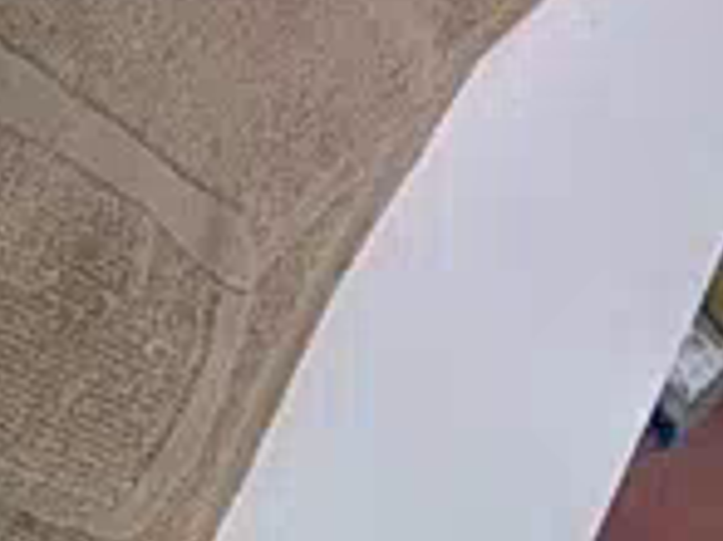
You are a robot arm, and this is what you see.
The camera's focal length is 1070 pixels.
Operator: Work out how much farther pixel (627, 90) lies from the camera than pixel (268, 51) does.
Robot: 15.0 cm
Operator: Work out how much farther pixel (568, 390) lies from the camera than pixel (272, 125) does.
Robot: 15.8 cm
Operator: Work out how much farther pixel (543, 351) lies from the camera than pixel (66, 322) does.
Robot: 17.3 cm
